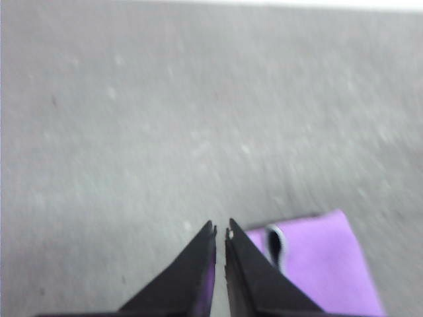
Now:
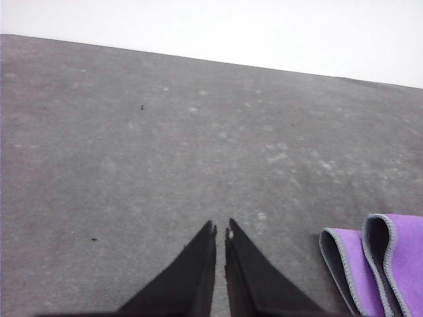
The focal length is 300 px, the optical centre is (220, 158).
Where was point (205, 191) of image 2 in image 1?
[134, 208]
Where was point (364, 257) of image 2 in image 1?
hidden
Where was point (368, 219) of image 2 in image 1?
[268, 228]
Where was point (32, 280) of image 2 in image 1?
out of view
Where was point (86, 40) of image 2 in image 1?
out of view
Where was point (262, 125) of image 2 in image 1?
[186, 103]
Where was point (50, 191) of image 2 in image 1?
out of view
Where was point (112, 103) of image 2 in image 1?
[18, 101]
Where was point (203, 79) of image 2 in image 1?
[118, 35]
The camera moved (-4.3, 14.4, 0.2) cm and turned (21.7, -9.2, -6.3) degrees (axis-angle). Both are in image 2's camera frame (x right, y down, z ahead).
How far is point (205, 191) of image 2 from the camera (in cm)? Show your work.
In image 1: (134, 208)
Lens distortion: small
Without the rotation = (134, 208) rotated by (-21.7, 9.2, 6.3) degrees = (164, 326)
Parallax in y = 326 − 191 = 135 px
Pixels from centre = 326 − 158 = 168 px
Depth = (focal length × move down − pixels from centre × move ahead) ÷ parallax = (300 × 14.4 − 168 × 0.2) ÷ 135 = (4320 − 33.6) ÷ 135 = 4286.4 ÷ 135 = 31.8 cm
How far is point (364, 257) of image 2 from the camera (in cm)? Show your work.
In image 1: hidden, so can't triangulate
Depth ≈ 24.9 cm
